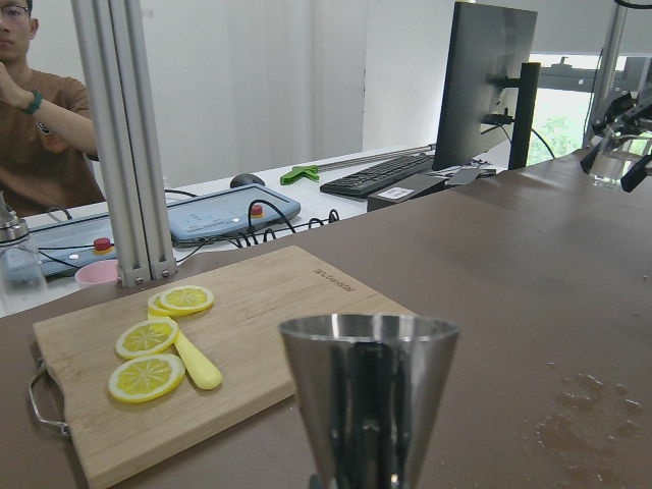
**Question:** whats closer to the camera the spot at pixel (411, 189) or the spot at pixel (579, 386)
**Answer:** Between the spot at pixel (411, 189) and the spot at pixel (579, 386), the one that comes first in depth is the spot at pixel (579, 386).

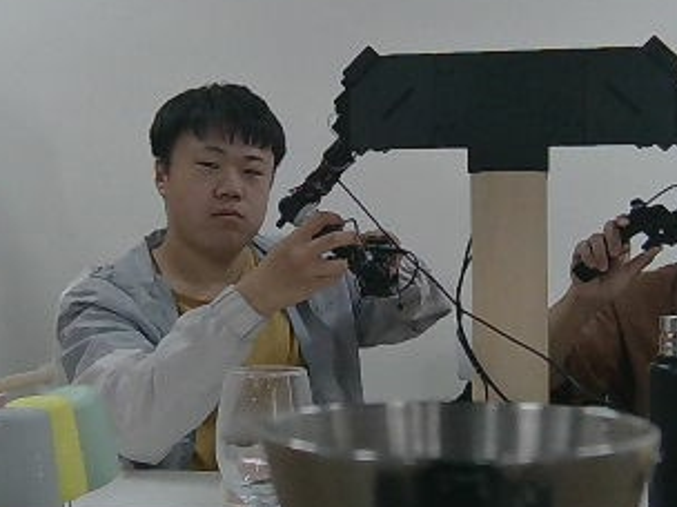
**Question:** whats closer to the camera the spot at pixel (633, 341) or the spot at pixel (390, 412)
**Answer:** Between the spot at pixel (633, 341) and the spot at pixel (390, 412), the one that comes first in depth is the spot at pixel (390, 412).

